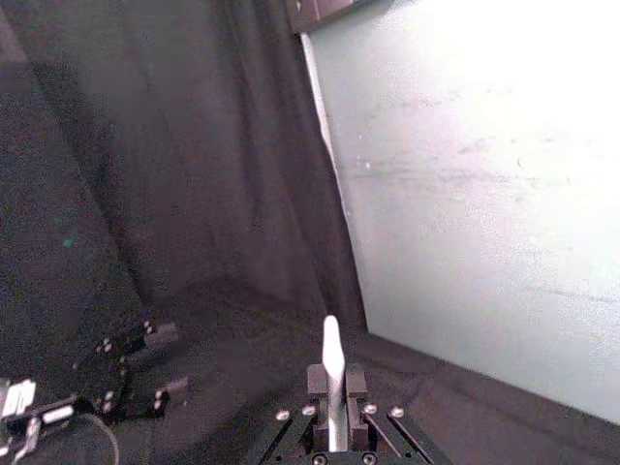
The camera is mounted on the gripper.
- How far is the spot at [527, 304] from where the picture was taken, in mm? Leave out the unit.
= 665
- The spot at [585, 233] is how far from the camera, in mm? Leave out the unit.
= 560
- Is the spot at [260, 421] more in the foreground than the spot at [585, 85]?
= yes
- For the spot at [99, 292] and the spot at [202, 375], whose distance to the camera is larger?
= spot at [99, 292]
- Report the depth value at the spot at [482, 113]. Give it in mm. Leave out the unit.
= 607
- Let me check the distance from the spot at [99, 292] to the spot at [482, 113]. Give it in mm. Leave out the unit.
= 779
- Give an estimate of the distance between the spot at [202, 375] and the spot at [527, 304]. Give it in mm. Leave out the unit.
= 553
